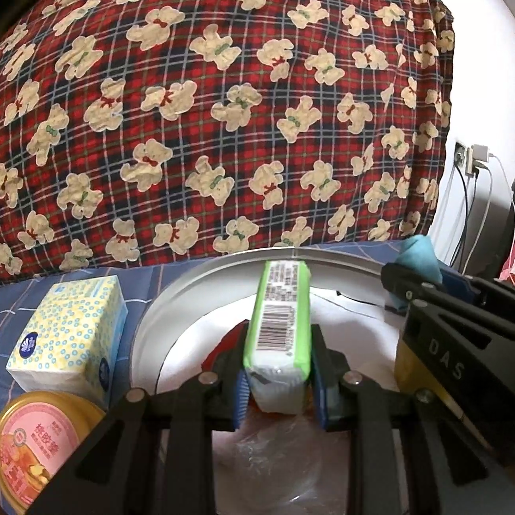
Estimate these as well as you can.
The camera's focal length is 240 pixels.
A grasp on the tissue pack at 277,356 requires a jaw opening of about 2.5cm.
